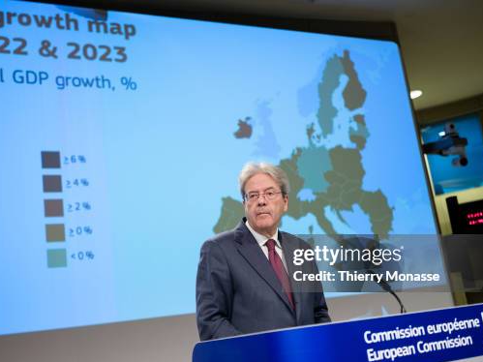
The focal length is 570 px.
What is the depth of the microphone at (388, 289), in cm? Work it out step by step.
Edge pixels: (369, 269), (406, 312)
Actual size across the line of sight ≈ 12.5 cm
Apparent size = sqrt((406 - 369)^2 + (312 - 269)^2) = 57 px
Depth = focal length * actual size / apparent size = 570 * 12.5 / 57 = 125.0 cm
